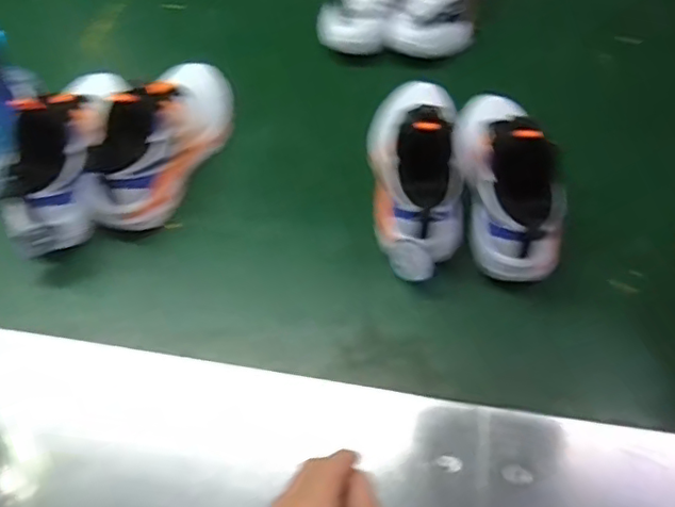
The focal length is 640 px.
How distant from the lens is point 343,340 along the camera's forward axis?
643 millimetres

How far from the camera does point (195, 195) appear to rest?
2.562 ft

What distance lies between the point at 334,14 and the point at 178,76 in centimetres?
24.2

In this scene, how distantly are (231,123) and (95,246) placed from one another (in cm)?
23.6

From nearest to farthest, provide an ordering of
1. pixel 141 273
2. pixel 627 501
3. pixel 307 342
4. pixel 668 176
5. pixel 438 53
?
pixel 627 501 → pixel 307 342 → pixel 141 273 → pixel 438 53 → pixel 668 176

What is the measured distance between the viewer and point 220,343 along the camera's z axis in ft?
2.158

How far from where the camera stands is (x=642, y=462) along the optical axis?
1.731ft

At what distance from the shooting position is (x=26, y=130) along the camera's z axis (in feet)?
2.237

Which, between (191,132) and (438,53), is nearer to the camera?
(191,132)

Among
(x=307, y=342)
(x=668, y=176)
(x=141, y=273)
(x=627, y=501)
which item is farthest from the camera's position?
(x=668, y=176)

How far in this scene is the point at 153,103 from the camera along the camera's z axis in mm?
699

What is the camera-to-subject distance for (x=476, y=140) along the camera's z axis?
0.708 m

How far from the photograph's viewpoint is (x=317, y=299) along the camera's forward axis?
0.678m

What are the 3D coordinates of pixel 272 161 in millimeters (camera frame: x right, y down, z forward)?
(-82, -115, 793)

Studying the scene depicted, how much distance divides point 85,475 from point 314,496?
0.721 ft

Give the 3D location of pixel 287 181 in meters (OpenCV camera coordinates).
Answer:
(-0.060, -0.087, 0.772)

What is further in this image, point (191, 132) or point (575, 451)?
point (191, 132)

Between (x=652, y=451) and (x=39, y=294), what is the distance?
615 millimetres

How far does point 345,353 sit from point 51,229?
0.341 metres

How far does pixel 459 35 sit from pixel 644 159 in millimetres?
454

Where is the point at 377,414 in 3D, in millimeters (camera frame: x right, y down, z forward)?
(35, 142, 560)

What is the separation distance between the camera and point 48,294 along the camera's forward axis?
685 millimetres

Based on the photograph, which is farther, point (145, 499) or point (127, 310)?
point (127, 310)
